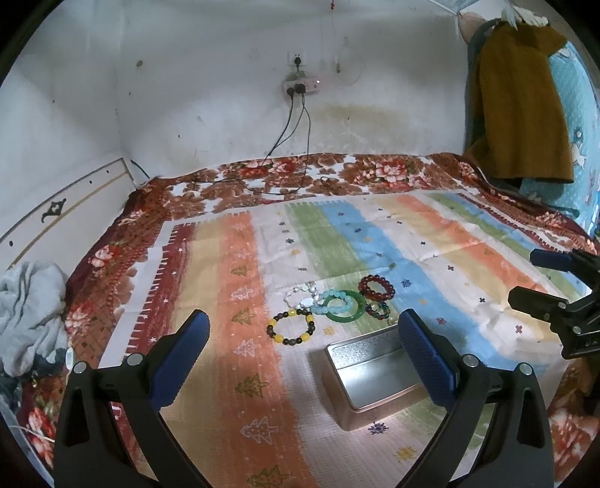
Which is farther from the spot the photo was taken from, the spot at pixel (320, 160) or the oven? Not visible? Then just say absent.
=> absent
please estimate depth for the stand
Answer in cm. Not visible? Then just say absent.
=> absent
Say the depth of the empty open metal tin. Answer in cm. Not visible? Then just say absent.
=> 26.8 centimetres
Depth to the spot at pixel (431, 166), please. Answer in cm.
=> 107.7 centimetres
